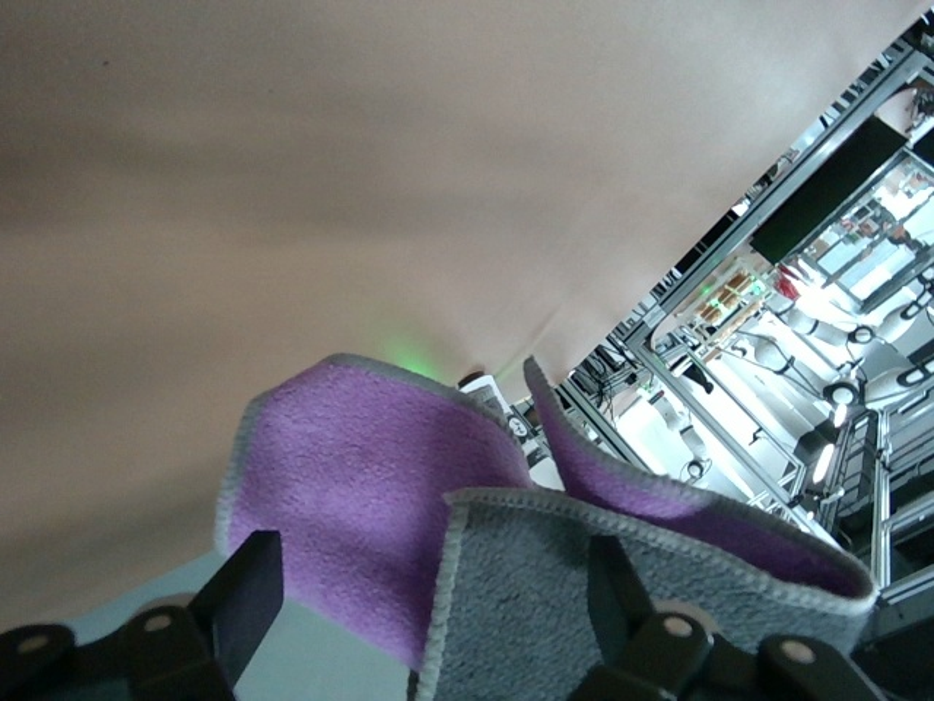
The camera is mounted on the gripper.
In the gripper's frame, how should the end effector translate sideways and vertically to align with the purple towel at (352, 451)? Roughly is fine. left 3 centimeters; up 3 centimeters
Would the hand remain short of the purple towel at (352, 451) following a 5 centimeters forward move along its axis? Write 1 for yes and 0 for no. 0
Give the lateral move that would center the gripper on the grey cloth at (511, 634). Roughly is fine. right 2 centimeters
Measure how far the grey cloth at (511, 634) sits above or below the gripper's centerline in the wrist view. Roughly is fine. down 2 centimeters
